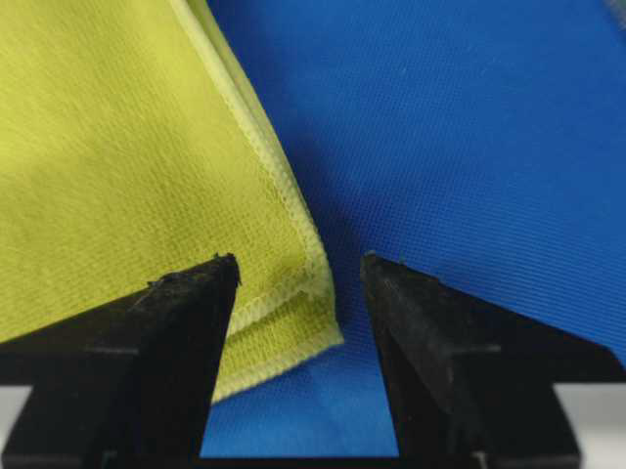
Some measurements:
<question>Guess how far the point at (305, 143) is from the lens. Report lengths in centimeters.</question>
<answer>Depth: 22.6cm.</answer>
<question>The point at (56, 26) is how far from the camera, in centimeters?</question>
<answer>That's 22.8cm.</answer>
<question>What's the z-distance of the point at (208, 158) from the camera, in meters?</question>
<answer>I'd estimate 0.220m.</answer>
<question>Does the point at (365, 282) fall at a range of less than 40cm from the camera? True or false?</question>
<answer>true</answer>
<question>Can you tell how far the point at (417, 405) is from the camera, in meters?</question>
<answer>The camera is 0.121m from the point at (417, 405).</answer>
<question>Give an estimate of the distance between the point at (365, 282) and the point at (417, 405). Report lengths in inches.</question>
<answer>1.5in or so.</answer>
